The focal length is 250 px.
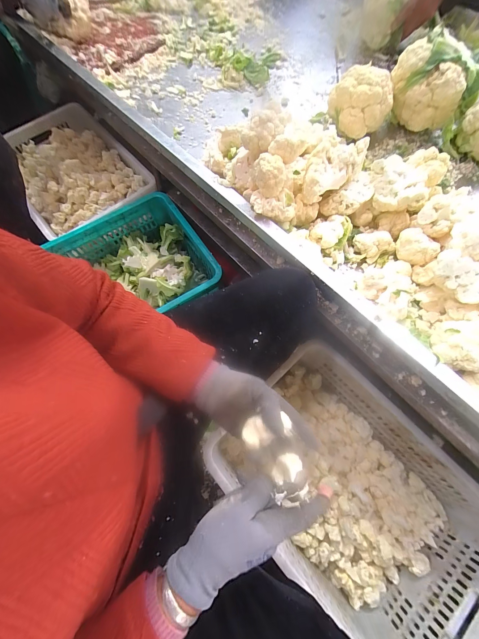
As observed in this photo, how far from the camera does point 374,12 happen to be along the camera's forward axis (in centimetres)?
71.7

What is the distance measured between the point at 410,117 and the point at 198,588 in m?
0.955

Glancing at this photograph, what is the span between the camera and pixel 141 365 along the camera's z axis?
32.1 cm

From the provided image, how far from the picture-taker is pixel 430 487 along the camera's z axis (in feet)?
1.977

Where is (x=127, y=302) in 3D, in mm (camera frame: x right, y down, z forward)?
(-149, -23, 337)

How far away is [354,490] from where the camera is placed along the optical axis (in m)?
0.593

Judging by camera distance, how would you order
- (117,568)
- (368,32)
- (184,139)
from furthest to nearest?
(368,32) > (184,139) > (117,568)

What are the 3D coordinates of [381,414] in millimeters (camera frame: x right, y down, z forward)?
(317, 212, 563)

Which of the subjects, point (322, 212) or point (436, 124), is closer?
point (322, 212)

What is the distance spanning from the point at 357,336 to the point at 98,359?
421 millimetres

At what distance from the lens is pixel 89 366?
0.191m

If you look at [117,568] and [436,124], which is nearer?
[117,568]

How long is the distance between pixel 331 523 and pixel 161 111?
113.7 cm

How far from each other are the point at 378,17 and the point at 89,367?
1157 millimetres

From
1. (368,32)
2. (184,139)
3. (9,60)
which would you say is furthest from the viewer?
(9,60)

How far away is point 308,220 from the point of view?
0.531m

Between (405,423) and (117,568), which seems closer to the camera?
(117,568)

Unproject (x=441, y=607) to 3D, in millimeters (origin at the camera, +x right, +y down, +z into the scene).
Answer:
(375, 534, 467)

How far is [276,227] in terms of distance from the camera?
477 millimetres

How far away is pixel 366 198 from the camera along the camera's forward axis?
0.513 metres

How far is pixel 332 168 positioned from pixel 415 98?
33.6 cm

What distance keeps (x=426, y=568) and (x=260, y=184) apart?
0.836 meters

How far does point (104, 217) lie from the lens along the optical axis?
0.706 meters
